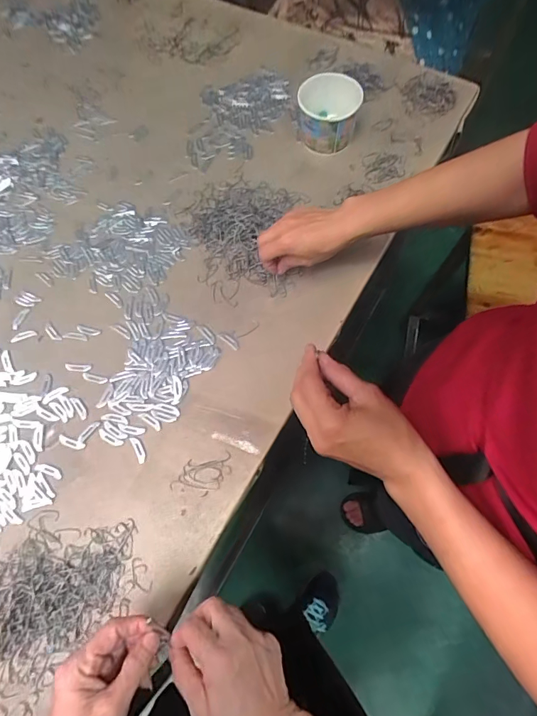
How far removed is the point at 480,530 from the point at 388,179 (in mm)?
520

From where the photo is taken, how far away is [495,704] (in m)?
1.033

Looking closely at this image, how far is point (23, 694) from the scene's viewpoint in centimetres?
44.3

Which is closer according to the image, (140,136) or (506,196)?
(506,196)

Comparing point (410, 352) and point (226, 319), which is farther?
point (410, 352)

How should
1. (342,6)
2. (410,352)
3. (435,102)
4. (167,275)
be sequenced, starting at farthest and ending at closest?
(410,352), (342,6), (435,102), (167,275)

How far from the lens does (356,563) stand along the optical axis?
1.142 m

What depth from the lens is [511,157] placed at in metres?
0.407

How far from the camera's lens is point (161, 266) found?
0.614 m

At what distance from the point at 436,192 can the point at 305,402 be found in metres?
0.267

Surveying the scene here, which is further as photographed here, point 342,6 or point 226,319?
point 342,6

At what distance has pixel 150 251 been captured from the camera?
2.050ft

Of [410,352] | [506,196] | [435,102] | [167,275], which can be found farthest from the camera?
[410,352]

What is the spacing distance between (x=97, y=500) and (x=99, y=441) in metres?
0.070

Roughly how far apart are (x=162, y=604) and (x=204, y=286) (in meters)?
0.399

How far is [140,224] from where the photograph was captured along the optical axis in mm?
640

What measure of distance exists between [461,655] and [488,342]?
105.3 centimetres

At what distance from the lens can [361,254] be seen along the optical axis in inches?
23.46

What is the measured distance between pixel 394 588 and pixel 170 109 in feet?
3.963

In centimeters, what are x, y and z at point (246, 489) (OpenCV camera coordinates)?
(-2.7, 15.8, 50.7)

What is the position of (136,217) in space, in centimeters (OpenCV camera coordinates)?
(-20.2, -21.5, 64.5)

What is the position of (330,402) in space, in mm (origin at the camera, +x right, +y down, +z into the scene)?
(48, 35, 329)

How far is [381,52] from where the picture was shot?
769mm
